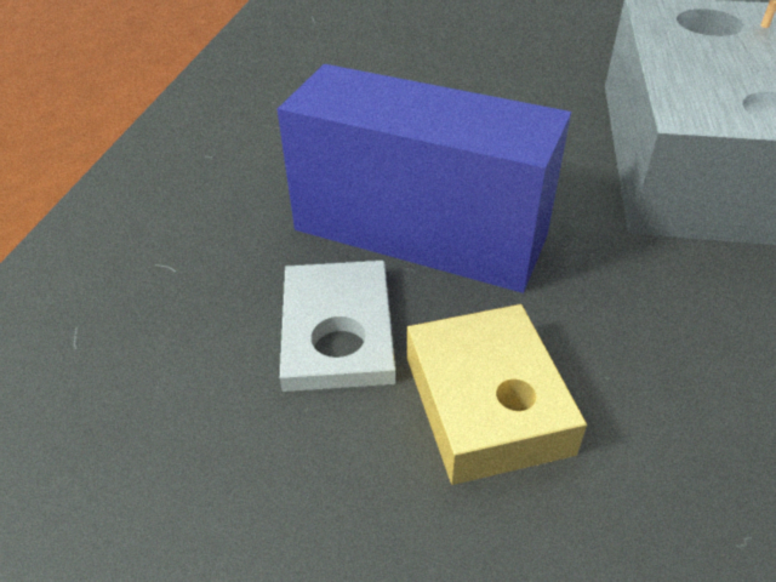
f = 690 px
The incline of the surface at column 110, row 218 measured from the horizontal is 0 deg.
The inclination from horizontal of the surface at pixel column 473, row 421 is 0 deg.
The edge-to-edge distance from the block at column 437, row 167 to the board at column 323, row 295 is 13 mm.
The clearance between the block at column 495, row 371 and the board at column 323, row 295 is 6 mm.
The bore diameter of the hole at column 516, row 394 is 15 mm.
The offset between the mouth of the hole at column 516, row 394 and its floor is 16 mm.
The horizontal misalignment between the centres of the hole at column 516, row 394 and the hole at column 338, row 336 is 78 mm.
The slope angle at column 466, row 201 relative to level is 90 deg.
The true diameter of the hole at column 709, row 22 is 36 mm.
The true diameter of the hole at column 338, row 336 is 23 mm.
